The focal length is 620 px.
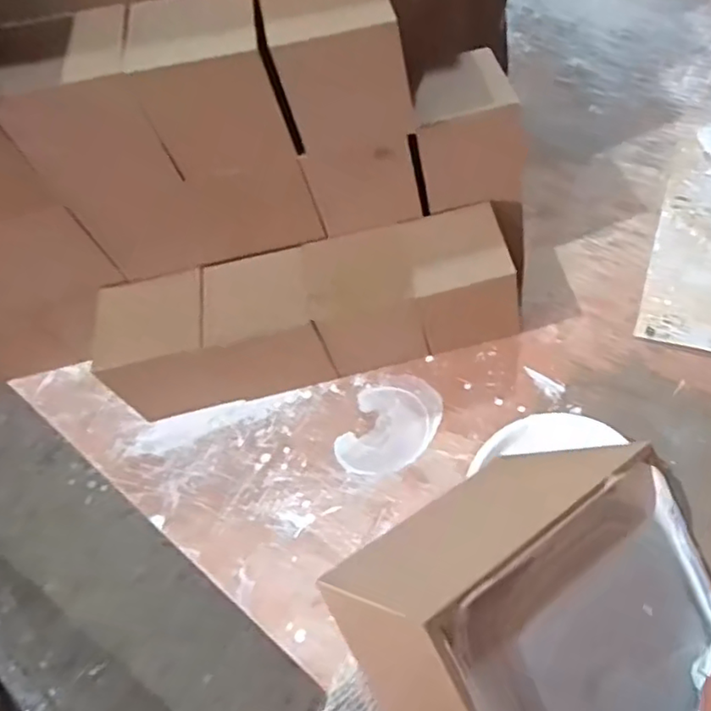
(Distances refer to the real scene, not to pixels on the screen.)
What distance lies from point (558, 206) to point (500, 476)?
617 mm

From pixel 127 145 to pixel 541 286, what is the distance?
0.454 meters

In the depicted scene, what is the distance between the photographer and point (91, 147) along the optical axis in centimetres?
60.6

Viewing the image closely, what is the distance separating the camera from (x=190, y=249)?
71.2cm

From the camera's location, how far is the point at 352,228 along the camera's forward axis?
0.702m

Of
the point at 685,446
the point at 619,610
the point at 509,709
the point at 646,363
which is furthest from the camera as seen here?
the point at 646,363

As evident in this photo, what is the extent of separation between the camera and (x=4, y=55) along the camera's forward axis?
23.83 inches

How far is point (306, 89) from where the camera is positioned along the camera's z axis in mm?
629

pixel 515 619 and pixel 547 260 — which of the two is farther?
pixel 547 260

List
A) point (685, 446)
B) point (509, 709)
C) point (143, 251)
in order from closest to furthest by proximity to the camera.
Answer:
point (509, 709) < point (685, 446) < point (143, 251)

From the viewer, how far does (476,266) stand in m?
0.636

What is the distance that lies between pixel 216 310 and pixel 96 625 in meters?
1.018

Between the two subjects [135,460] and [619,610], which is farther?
[135,460]

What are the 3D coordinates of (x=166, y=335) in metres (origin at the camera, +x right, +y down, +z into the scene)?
(-0.179, -0.020, 0.678)

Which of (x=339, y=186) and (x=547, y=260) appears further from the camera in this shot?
(x=547, y=260)

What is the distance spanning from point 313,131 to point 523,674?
0.571 metres

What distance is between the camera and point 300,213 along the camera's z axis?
0.685 metres

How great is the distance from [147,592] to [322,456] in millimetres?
898

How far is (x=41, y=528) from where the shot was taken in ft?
5.354

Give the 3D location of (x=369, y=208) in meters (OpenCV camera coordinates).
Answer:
(0.022, -0.161, 0.694)

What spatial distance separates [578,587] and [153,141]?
54.6cm

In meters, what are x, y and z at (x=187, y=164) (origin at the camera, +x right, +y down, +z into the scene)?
(-0.148, -0.180, 0.633)

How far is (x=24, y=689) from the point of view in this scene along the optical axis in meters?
1.378
